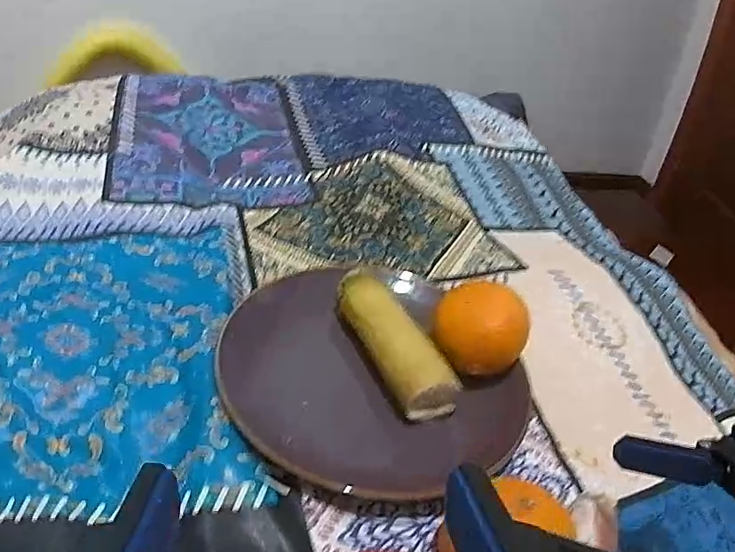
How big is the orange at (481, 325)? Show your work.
True span ≈ 5.9 cm
Opposite edges: (481, 281), (481, 375)
Span in the image = 375 - 281 = 94 px
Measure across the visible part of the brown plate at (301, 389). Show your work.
True span ≈ 18.3 cm
Opposite edges: (229, 319), (494, 469)
Span in the image = √((494 - 229)² + (469 - 319)²) = 305 px
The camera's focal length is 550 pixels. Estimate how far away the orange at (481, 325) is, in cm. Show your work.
Distance = focal length × true span / span in the image = 550 × 5.9 / 94 = 34.5 cm
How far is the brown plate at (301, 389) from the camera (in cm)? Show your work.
Distance = focal length × true span / span in the image = 550 × 18.3 / 305 = 33.0 cm
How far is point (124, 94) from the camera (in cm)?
53.3
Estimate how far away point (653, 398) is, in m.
0.359
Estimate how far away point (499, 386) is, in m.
0.334
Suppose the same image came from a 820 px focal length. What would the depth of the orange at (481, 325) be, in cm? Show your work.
Distance = focal length × true span / span in the image = 820 × 5.9 / 94 = 51.5 cm
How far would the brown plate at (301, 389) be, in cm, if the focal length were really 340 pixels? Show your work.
Distance = focal length × true span / span in the image = 340 × 18.3 / 305 = 20.4 cm
